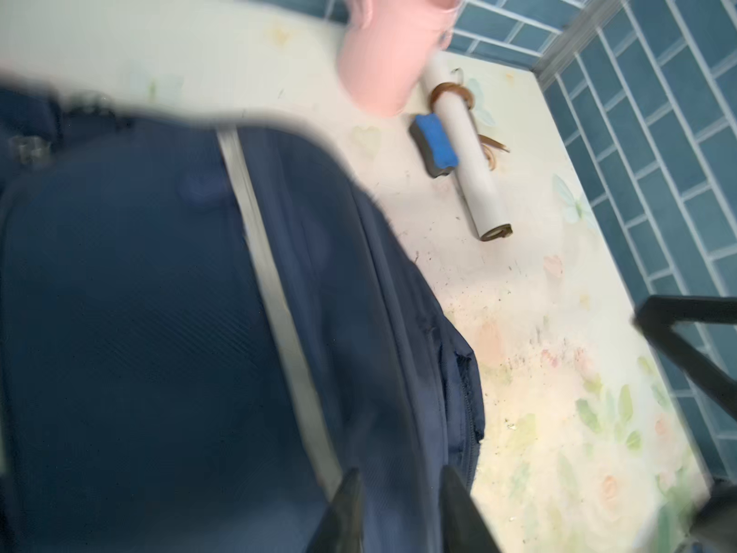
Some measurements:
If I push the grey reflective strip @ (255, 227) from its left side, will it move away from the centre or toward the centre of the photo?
toward the centre
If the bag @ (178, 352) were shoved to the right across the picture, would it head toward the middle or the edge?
the middle
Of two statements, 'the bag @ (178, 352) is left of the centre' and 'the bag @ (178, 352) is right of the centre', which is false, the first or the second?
the second
